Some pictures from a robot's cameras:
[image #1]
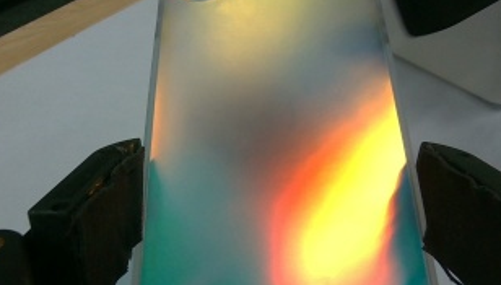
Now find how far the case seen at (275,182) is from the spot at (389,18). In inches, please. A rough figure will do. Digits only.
10
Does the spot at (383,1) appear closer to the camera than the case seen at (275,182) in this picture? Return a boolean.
false
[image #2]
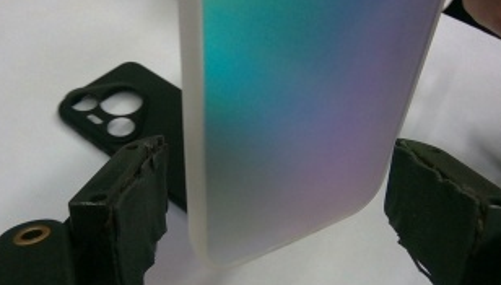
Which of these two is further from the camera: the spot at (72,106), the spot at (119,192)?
spot at (72,106)
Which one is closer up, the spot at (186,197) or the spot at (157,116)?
spot at (186,197)
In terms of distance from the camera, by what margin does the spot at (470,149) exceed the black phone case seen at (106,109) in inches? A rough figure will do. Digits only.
2
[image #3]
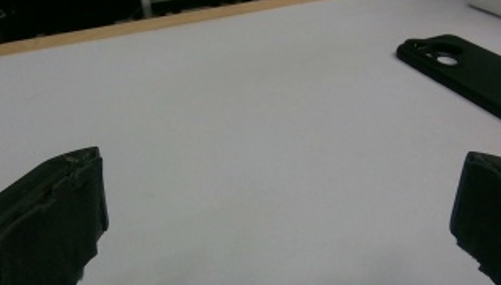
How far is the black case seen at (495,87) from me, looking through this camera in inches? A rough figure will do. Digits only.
11
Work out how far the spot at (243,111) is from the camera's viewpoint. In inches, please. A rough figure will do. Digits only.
11
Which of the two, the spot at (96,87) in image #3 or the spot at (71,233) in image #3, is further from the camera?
spot at (96,87) in image #3
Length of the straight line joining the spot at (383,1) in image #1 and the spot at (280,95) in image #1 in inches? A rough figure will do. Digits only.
10
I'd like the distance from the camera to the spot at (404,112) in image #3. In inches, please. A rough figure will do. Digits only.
11
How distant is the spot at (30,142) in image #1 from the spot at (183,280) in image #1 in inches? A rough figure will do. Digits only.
10
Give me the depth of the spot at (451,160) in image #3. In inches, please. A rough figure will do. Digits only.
9
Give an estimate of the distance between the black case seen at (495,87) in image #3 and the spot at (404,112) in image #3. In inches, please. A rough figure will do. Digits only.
3
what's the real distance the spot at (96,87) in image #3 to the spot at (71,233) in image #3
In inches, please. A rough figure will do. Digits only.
11
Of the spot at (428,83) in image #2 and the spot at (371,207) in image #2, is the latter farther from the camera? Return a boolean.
false
